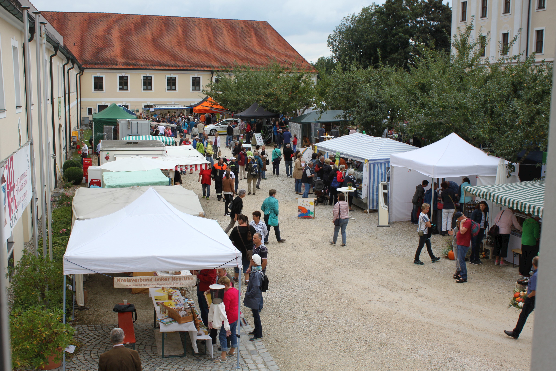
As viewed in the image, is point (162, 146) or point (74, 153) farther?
point (74, 153)

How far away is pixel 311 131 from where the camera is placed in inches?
1141

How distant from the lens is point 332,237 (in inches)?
535

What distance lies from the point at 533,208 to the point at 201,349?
6900mm

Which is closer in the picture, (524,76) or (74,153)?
(524,76)

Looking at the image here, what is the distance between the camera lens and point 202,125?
102 feet

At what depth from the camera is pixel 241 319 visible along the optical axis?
28.7ft

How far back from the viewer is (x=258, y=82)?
33812 mm

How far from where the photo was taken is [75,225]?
8.40 m

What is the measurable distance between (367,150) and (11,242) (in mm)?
11216

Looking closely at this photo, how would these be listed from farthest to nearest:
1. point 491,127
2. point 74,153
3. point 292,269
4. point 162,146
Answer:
point 74,153
point 162,146
point 491,127
point 292,269

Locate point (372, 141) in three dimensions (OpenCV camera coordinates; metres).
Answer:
(3.43, -1.61, 17.67)

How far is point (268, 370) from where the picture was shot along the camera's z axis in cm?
706

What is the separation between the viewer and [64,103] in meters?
25.9

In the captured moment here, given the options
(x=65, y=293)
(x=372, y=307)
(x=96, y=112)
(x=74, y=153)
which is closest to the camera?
(x=65, y=293)

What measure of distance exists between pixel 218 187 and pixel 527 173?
10.0 m

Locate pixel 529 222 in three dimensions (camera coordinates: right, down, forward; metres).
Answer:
(5.32, 0.78, 10.24)

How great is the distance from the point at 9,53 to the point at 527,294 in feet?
37.5

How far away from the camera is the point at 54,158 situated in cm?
1858

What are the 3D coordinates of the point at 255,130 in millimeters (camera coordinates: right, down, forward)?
(-1511, -3667, 32406)

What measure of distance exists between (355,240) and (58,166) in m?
14.9

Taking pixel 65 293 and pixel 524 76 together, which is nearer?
pixel 65 293

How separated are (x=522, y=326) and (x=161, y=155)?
12.2 metres
